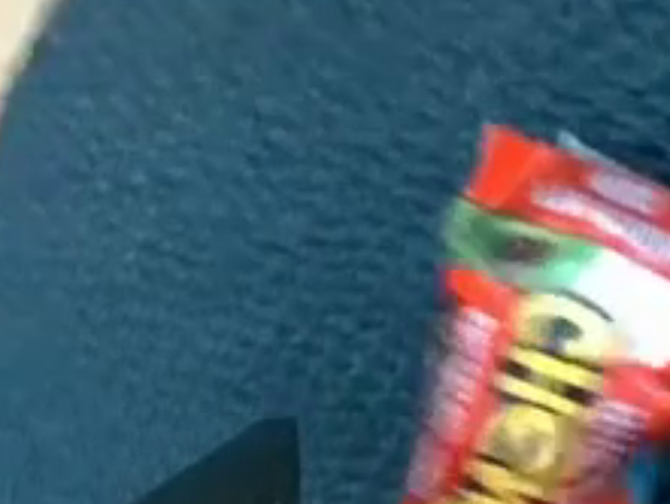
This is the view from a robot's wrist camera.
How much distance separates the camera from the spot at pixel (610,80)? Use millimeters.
Depth: 119 mm.
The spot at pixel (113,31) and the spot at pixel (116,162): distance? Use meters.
0.020 m
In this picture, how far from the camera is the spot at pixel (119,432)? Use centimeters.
Maybe 16.3 cm.
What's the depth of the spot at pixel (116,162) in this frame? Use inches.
Roughly 6.3 in from the viewpoint.
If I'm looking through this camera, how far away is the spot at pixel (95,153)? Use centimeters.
16.1 cm from the camera.
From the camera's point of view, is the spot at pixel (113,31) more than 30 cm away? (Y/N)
N
